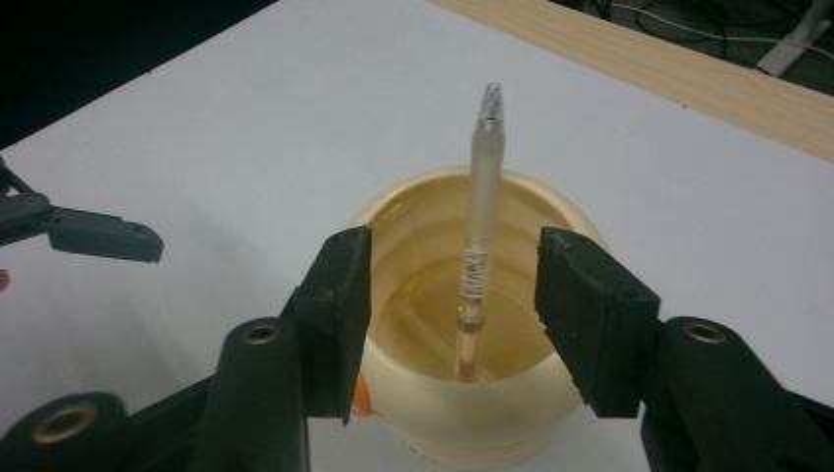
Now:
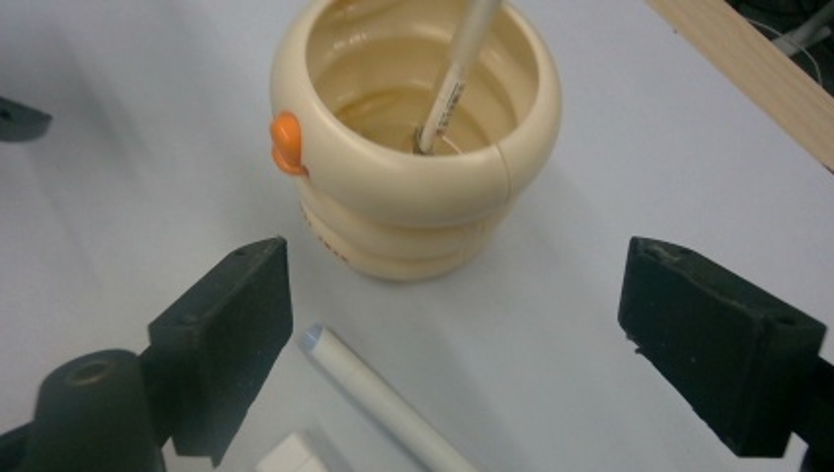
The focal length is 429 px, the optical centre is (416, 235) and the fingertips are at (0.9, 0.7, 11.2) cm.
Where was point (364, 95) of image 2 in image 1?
[406, 277]
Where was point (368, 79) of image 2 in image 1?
[405, 264]
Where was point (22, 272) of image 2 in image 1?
out of view
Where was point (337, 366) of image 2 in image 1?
out of view
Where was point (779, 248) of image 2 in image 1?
out of view
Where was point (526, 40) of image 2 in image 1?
[536, 195]
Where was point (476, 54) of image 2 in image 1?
[495, 220]
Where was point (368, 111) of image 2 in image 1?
[413, 288]
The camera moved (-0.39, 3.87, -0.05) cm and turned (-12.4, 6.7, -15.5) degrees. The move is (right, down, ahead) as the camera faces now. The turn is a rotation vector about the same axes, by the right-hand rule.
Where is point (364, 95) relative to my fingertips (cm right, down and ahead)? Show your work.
Same point in image 1: (406, 277)
Lens distortion: small
Without the rotation = (406, 277) rotated by (12.4, -6.7, 15.5) degrees = (357, 174)
Disparity in y = 174 - 95 = 79 px
Pixels from centre = 174 - 235 = -61 px
Depth = (focal length · move down - pixels from centre · move ahead) / disparity = (429 · 3.87 - (-61) · (-0.05)) / 79 = (1660.23 - 3.05) / 79 = 1657.18 / 79 = 21.0 cm
Right of the camera = (x - centre x) · depth / focal length = (364 - 416) · 21.0 / 429 = -2.5 cm
Down from the camera = (y - centre y) · depth / focal length = (95 - 235) · 21.0 / 429 = -6.9 cm
From the fingertips = (right, down, depth) - fingertips = (-2.5, -6.9, 21.0) - (0.9, 0.7, 11.2) = (-3.4, -7.6, 9.8) cm
Would the fingertips close on that exact spot? no
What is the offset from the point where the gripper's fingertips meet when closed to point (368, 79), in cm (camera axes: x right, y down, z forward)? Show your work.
Same point in image 1: (405, 264)
Lens distortion: small
Without the rotation = (405, 264) rotated by (12.4, -6.7, 15.5) degrees = (360, 160)
Disparity in y = 160 - 79 = 81 px
Pixels from centre = 160 - 235 = -75 px
Depth = (focal length · move down - pixels from centre · move ahead) / disparity = (429 · 3.87 - (-75) · (-0.05)) / 81 = (1660.23 - 3.75) / 81 = 1656.48 / 81 = 20.5 cm
Right of the camera = (x - centre x) · depth / focal length = (368 - 416) · 20.5 / 429 = -2.3 cm
Down from the camera = (y - centre y) · depth / focal length = (79 - 235) · 20.5 / 429 = -7.5 cm
From the fingertips = (right, down, depth) - fingertips = (-2.3, -7.5, 20.5) - (0.9, 0.7, 11.2) = (-3.2, -8.2, 9.3) cm
Would the fingertips close on that exact spot? no
